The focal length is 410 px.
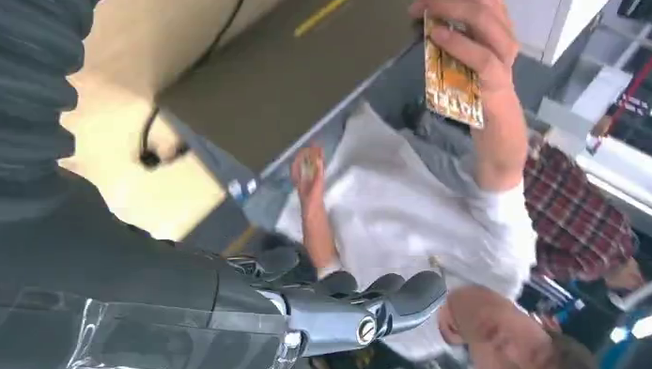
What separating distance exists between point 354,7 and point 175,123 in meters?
0.25

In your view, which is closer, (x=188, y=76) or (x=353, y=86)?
(x=353, y=86)

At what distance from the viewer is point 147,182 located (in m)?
0.52

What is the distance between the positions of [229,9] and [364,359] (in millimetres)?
1928

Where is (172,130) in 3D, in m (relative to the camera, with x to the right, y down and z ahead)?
(-0.181, -0.065, 0.491)

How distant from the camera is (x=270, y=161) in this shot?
0.914ft

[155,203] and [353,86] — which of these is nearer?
[353,86]

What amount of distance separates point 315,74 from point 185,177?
11.65 inches

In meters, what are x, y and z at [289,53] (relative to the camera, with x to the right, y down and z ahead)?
(-0.034, -0.123, 0.383)

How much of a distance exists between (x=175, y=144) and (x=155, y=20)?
151mm

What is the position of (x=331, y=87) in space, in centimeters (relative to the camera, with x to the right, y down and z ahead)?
(0.4, -7.3, 30.8)

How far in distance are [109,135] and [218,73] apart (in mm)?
136

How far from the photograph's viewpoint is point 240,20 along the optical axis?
18.53 inches

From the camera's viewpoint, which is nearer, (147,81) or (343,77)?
(343,77)

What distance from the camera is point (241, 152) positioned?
303mm

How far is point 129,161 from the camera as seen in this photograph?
1.568 ft

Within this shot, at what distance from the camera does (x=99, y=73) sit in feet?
1.31

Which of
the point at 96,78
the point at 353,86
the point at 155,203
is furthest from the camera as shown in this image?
the point at 155,203

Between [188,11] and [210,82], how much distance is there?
0.08m

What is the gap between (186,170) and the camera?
0.55 metres

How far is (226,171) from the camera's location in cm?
57.8

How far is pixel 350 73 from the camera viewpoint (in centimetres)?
31.1

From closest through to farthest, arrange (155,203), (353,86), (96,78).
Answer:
(353,86), (96,78), (155,203)
